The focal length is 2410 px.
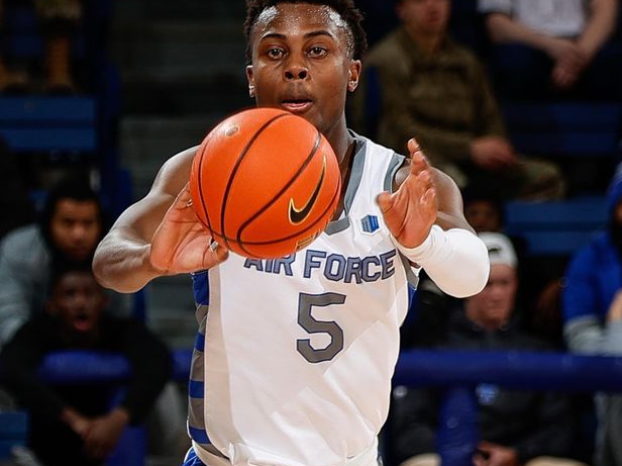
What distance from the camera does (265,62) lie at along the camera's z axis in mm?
6095

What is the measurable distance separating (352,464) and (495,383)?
2.77 meters

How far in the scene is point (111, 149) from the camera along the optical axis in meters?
13.5

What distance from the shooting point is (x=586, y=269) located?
10.6 m

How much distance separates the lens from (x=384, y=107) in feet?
40.1

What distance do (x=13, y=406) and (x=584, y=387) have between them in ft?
10.0

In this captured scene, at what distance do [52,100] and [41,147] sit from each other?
27cm

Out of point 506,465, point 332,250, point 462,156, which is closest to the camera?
point 332,250

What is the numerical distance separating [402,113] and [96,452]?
3.88 metres

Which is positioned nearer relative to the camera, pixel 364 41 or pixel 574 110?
pixel 364 41

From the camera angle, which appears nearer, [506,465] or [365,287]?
[365,287]

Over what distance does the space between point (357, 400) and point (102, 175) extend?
285 inches

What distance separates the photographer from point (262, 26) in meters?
6.18

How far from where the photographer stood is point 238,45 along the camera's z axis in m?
15.1

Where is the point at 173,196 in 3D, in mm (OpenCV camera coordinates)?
(-360, -95, 6280)

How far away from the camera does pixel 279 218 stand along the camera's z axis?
5.39 meters

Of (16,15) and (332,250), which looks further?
(16,15)

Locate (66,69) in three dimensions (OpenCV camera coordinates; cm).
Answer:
(-135, -90, 1325)

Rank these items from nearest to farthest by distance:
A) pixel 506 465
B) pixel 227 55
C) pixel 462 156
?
pixel 506 465, pixel 462 156, pixel 227 55

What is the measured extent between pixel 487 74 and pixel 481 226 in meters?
2.67

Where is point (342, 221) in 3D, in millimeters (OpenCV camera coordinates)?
(81, -28, 6114)

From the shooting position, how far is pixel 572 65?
43.2ft

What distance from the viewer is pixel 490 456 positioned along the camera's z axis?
9.09 m
